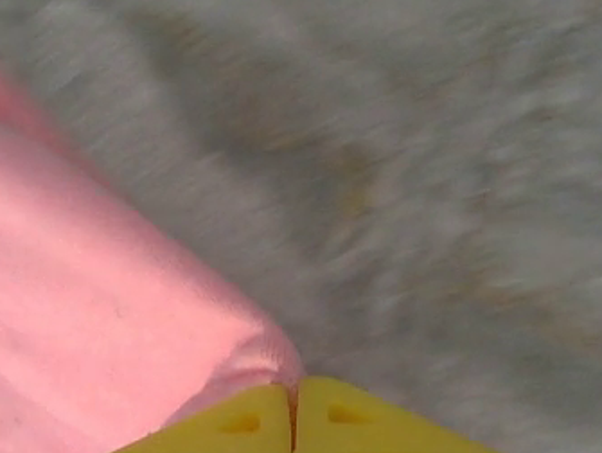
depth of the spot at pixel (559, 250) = 265 mm
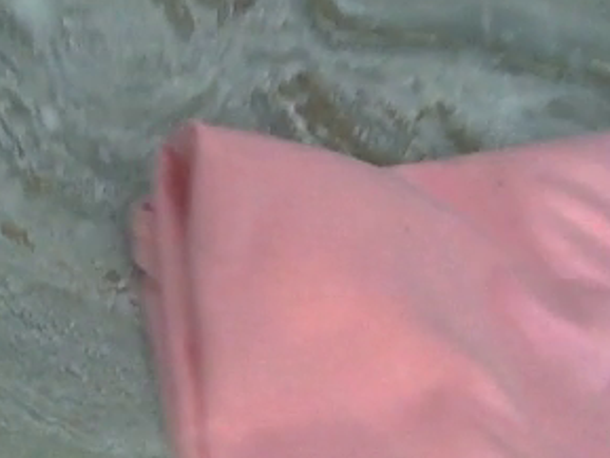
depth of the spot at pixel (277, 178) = 265 mm
